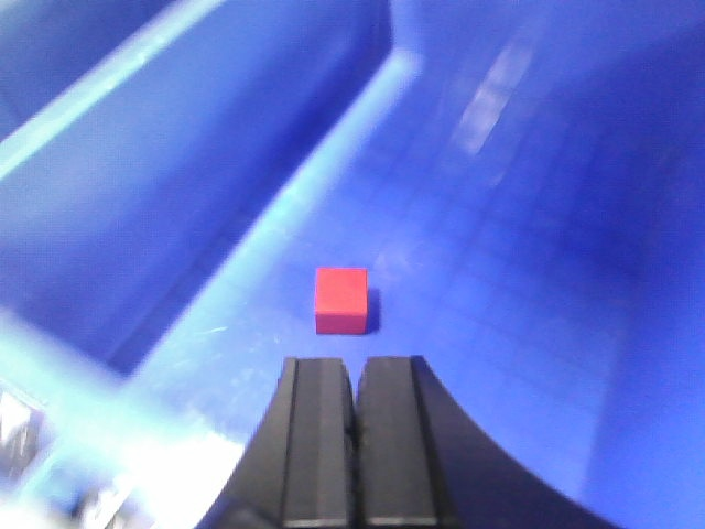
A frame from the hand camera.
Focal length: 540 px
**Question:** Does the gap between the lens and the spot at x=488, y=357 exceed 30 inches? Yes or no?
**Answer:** No.

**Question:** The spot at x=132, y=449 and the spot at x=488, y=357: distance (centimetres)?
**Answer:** About 26.8 centimetres, straight-line.

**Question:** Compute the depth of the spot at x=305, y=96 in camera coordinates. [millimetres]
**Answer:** 491 millimetres or so.

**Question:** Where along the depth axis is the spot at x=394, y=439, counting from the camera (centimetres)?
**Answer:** The camera is 8.9 centimetres from the spot at x=394, y=439.

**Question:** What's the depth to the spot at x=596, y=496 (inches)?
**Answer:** Maybe 12.7 inches.

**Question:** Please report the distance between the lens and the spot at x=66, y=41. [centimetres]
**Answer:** It's 38.7 centimetres away.

